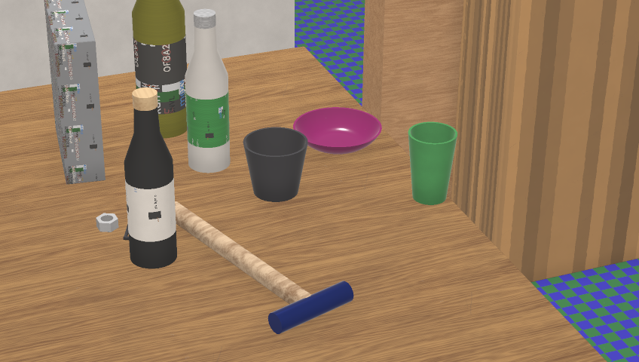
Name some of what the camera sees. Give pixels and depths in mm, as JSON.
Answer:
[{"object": "cup", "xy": [431, 161], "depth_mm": 1889}, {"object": "box", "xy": [75, 90], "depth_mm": 1905}]

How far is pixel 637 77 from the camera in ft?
10.044

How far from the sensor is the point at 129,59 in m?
2.375

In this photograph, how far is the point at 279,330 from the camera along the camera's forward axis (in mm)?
1653

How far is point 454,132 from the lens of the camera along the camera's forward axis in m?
1.909

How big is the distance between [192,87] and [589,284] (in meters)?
1.544

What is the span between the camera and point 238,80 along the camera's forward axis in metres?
2.277

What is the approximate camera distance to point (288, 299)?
1698mm

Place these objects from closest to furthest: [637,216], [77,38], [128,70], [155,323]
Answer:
[155,323], [77,38], [128,70], [637,216]

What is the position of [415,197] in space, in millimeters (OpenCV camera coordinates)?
(132, 23, 1936)

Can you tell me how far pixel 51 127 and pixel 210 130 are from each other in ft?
0.961

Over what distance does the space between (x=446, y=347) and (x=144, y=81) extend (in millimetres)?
672

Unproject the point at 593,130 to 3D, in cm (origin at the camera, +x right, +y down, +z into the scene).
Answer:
(59.8, -10.9, 308.4)

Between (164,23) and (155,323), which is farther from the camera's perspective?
(164,23)

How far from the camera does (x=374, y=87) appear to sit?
10.396ft

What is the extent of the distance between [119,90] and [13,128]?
196 mm

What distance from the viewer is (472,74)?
3.125m

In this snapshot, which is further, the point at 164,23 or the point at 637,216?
the point at 637,216
